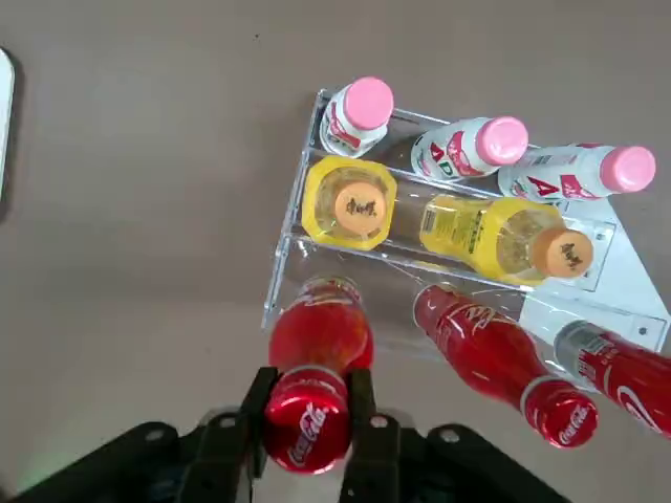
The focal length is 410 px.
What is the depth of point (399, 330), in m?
0.560
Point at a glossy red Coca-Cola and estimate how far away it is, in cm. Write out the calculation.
Position in the image: (488, 348)
Edge pixels: (479, 392), (531, 340)
Apparent size = √((531 − 479)² + (392 − 340)²) = 74 px
Physical size ≈ 4.4 cm
Distance from the camera = focal length × physical size / apparent size = 410 × 4.4 / 74 = 24.4 cm
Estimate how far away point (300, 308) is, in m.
0.205
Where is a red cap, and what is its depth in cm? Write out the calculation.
Position in the image: (306, 434)
Edge pixels: (307, 366), (307, 473)
Apparent size = 473 − 366 = 107 px
Physical size ≈ 3.2 cm
Distance from the camera = focal length × physical size / apparent size = 410 × 3.2 / 107 = 12.3 cm
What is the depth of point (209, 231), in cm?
52.1
